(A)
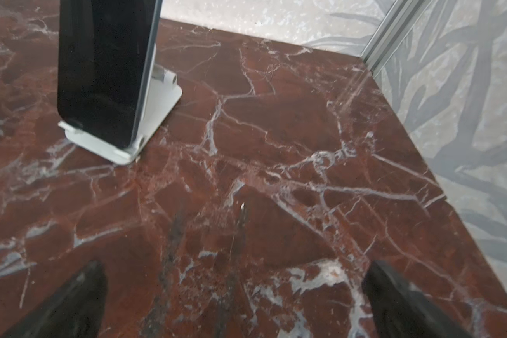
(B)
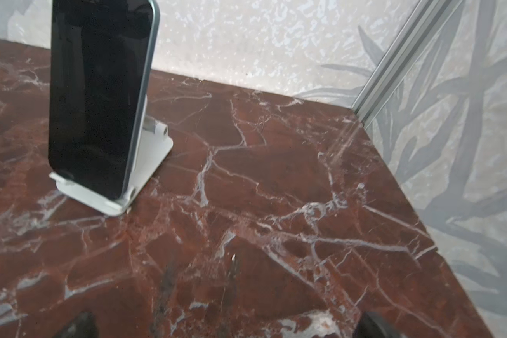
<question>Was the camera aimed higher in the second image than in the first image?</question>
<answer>yes</answer>
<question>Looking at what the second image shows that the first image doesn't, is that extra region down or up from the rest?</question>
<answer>up</answer>
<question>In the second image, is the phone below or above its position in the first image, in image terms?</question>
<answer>below</answer>
